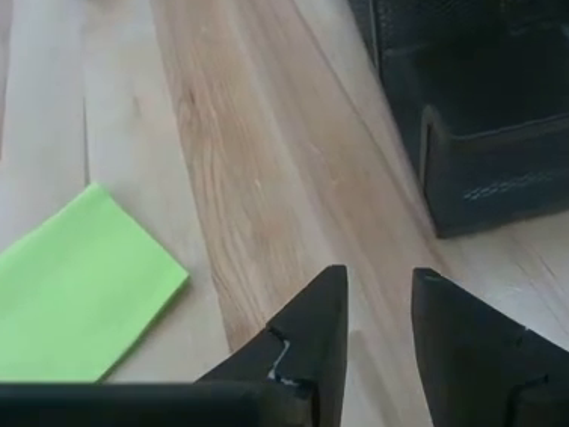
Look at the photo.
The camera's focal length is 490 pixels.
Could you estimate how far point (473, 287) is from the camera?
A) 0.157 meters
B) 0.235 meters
A
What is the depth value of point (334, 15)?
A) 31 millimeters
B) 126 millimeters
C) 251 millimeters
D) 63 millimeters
C
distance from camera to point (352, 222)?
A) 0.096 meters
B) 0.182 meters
B
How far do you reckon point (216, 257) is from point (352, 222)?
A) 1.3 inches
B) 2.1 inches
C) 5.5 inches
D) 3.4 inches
B
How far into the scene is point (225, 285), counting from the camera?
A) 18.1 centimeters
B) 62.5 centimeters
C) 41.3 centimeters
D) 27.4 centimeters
A
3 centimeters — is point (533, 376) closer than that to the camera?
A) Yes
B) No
B
